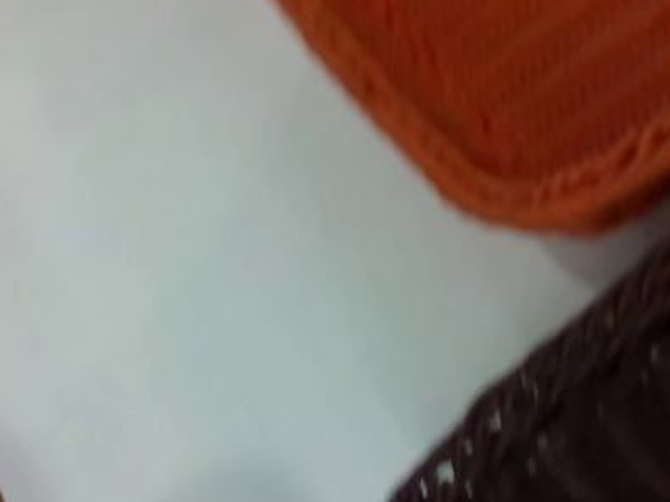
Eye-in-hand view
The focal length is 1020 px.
[INFO] distance camera to the orange basket located at x=560, y=39 (inches): 17.2
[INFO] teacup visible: no
[INFO] sensor-to-point x=541, y=129 distance (inches): 16.6
[INFO] closer one (point x=552, y=187, point x=51, y=243): point x=552, y=187
